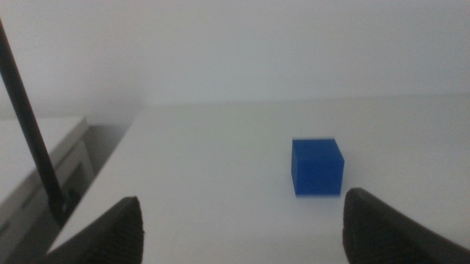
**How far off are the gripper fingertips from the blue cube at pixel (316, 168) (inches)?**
Right now, the blue cube at pixel (316, 168) is 10.4 inches from the gripper tips.

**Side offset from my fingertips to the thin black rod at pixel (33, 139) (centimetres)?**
For the fingers to line up with the thin black rod at pixel (33, 139), the hand should shift 26.0 centimetres left.

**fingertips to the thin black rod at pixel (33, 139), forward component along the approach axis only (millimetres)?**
Only counting the approach direction, the thin black rod at pixel (33, 139) is forward of the fingertip plane by 295 millimetres.

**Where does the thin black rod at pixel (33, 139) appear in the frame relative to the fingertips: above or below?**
In the frame, the thin black rod at pixel (33, 139) is above the fingertips.

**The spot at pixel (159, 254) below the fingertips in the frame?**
Yes.

